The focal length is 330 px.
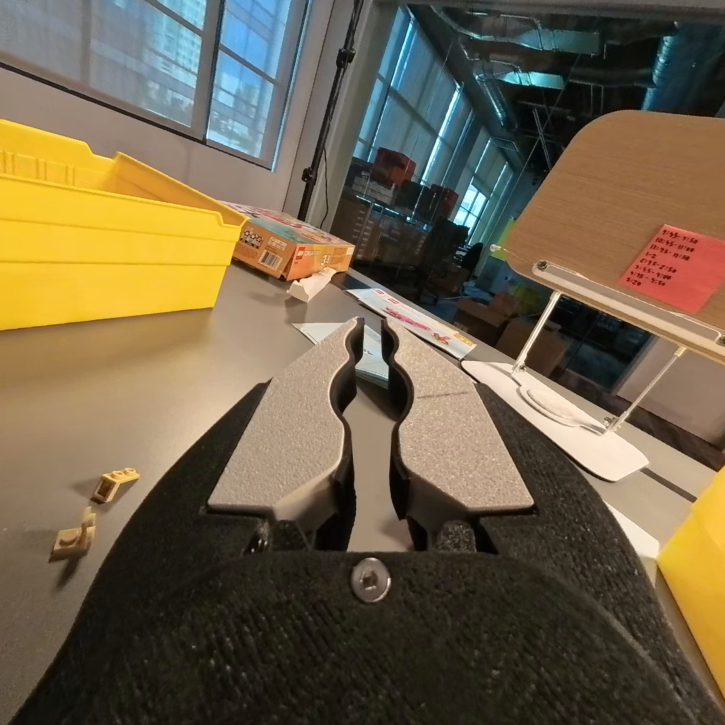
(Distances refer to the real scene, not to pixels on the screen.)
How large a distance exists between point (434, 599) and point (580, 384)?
3.934m

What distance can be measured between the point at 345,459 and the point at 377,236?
14.509 feet

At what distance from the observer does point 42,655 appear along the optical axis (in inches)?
4.43

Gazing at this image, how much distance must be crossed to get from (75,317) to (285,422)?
26.1 centimetres

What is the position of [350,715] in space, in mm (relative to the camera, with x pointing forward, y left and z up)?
(40, 1, -41)

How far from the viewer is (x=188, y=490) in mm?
70

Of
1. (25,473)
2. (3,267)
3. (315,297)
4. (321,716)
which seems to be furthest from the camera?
(315,297)

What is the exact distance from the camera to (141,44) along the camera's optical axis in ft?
7.285

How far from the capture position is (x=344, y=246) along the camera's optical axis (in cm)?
66.7

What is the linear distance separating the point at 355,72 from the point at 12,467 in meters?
4.023

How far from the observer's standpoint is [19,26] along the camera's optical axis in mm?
1839

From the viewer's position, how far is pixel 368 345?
42.0cm

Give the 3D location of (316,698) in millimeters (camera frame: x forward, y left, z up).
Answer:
(41, 5, -40)

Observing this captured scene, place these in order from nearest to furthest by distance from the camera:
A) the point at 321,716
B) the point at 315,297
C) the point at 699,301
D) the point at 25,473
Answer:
the point at 321,716
the point at 25,473
the point at 699,301
the point at 315,297

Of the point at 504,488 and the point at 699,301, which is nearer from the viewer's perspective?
the point at 504,488

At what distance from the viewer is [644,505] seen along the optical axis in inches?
12.54

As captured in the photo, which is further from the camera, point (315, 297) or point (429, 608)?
point (315, 297)

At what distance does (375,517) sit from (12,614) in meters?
0.150

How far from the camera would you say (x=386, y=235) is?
4309 mm

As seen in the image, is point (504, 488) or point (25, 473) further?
point (25, 473)

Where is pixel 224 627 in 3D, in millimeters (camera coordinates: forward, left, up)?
(48, 19, -36)

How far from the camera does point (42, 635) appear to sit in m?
0.116

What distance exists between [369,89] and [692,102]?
3.207 metres
